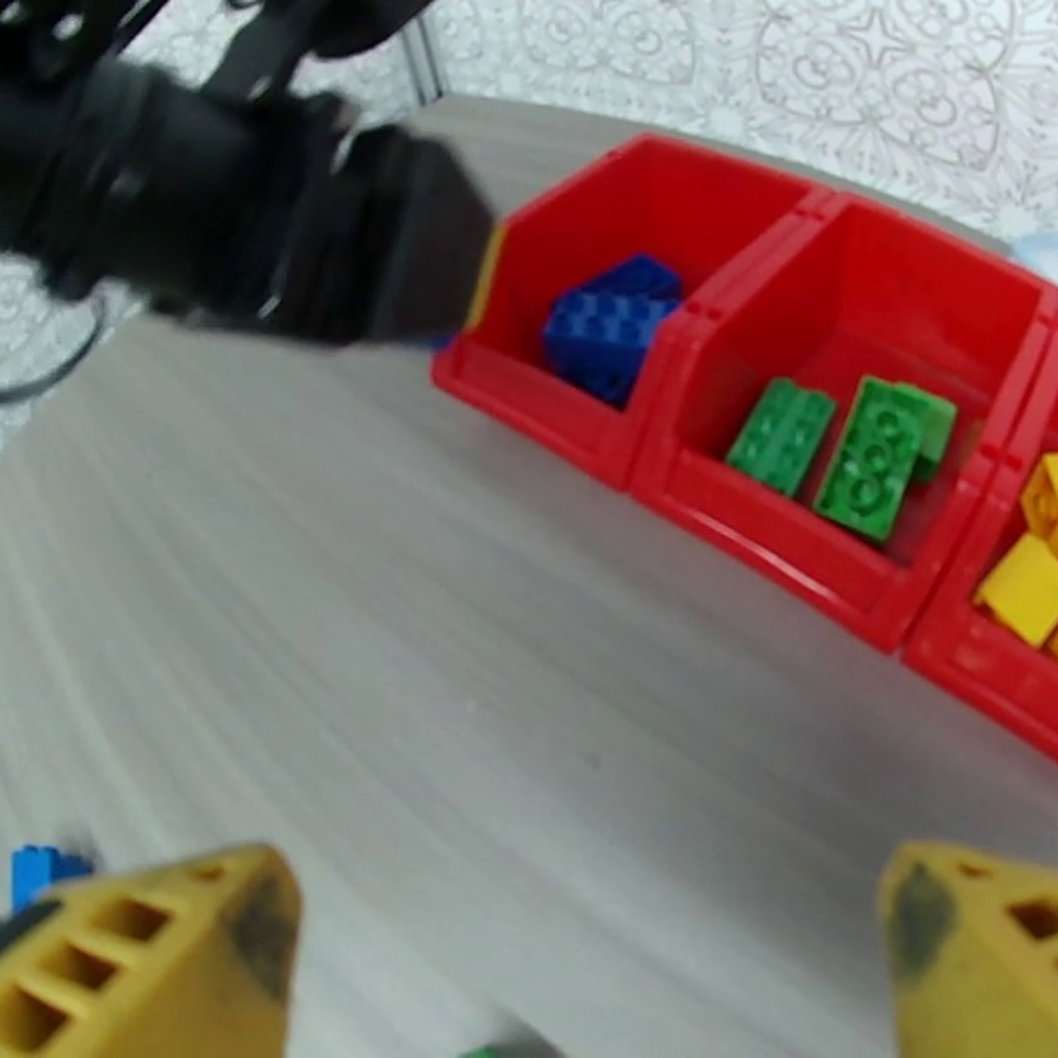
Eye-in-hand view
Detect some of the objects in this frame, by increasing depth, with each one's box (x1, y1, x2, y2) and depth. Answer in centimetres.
1. green toy brick: [814, 376, 927, 543], 27.4 cm
2. green toy brick: [726, 378, 835, 498], 29.7 cm
3. green toy brick: [894, 383, 959, 484], 30.0 cm
4. blue toy brick: [545, 291, 677, 378], 31.5 cm
5. blue toy brick: [562, 371, 637, 409], 32.9 cm
6. blue toy brick: [579, 254, 682, 301], 36.5 cm
7. red plastic bin: [433, 136, 832, 489], 36.8 cm

